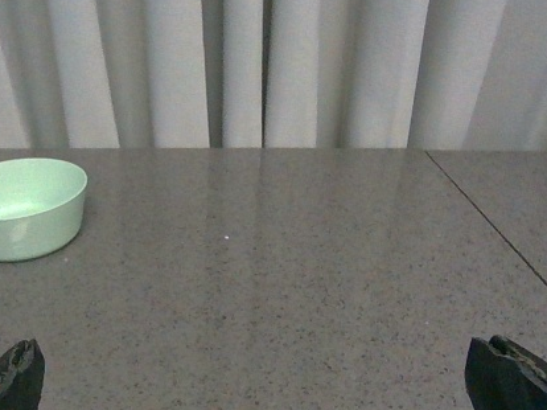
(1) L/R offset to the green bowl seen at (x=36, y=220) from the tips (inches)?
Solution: 5.1 in to the left, more or less.
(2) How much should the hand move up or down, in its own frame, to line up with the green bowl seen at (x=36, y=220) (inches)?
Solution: It's 4.6 in down.
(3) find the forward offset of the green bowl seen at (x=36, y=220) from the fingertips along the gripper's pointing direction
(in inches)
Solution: 10.5 in in the pointing direction.
